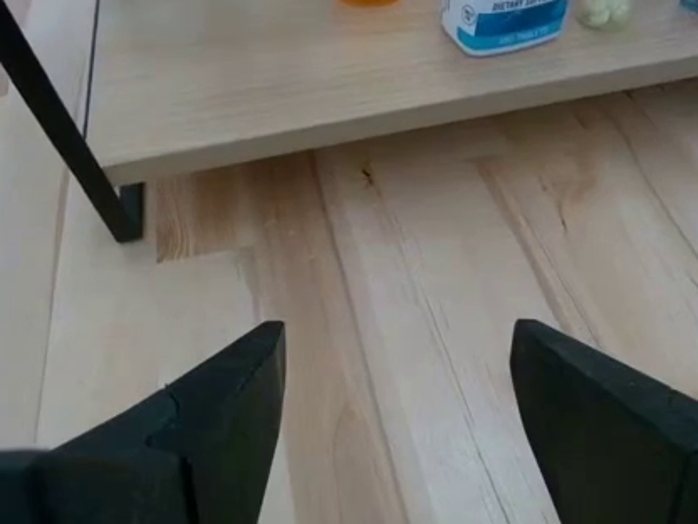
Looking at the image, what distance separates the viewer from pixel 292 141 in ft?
0.747

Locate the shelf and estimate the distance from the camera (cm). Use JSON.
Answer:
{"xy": [480, 83], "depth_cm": 23.5}

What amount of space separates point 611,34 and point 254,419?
25.2 centimetres

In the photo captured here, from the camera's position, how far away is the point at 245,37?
10.34 inches

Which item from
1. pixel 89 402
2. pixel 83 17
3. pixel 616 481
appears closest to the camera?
pixel 616 481

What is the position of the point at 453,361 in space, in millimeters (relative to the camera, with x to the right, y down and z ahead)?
(40, 38, 209)

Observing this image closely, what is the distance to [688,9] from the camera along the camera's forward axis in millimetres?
261

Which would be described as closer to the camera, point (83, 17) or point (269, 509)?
point (269, 509)

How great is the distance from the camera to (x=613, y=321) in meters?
0.215

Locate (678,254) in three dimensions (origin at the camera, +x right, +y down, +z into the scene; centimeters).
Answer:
(14.1, -0.3, 23.2)

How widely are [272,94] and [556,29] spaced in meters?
0.127

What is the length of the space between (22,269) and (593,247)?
0.250 metres

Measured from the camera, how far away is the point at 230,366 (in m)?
0.085

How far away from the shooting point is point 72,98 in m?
0.314

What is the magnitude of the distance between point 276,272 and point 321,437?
74mm

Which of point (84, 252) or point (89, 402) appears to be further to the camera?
point (84, 252)

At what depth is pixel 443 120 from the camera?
0.236m

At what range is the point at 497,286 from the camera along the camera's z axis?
0.746ft
